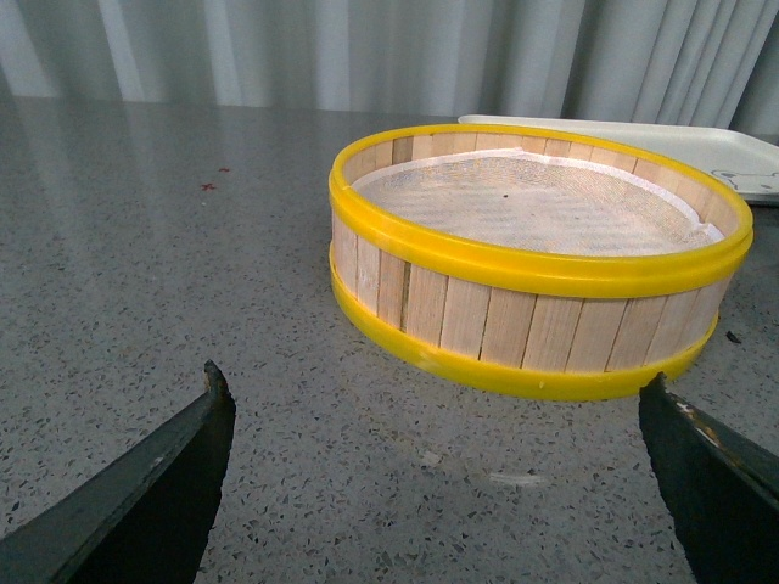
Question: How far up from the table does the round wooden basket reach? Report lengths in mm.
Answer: 64 mm.

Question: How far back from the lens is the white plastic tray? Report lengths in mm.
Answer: 575 mm.

